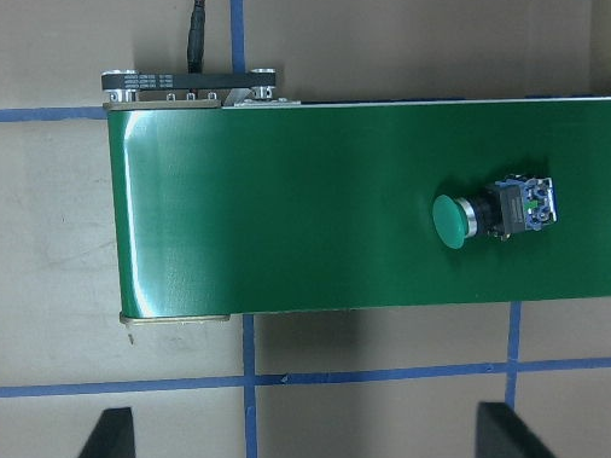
Measured at the fingertips, my distance to the green button at column 451, row 220 is 26.9cm.
